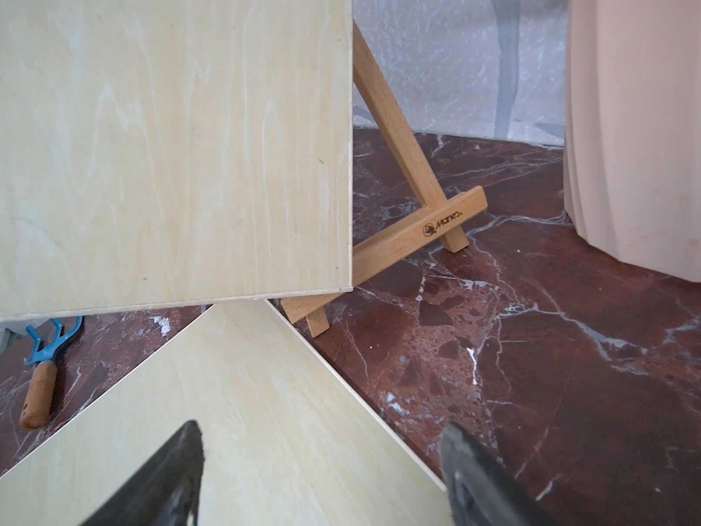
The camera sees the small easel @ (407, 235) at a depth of 253 millimetres.
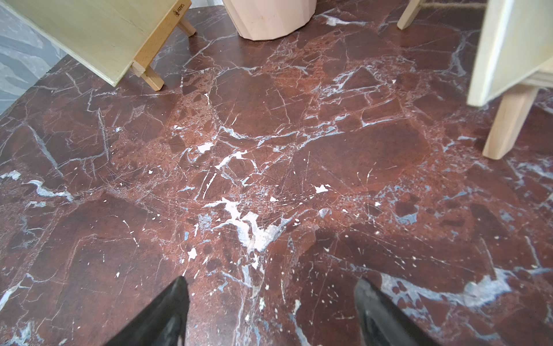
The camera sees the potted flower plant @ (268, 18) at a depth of 304 millimetres.
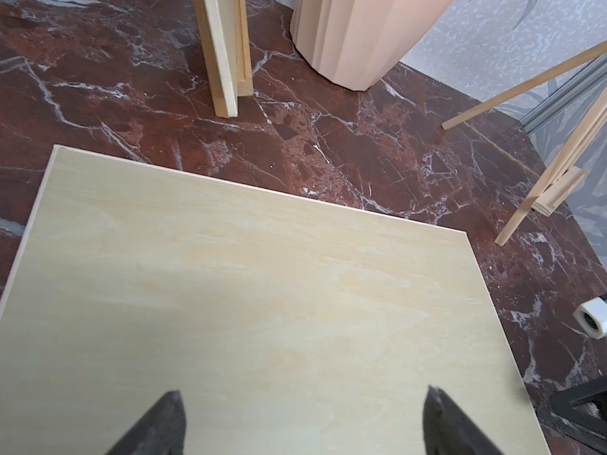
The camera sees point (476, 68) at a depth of 697 millimetres.
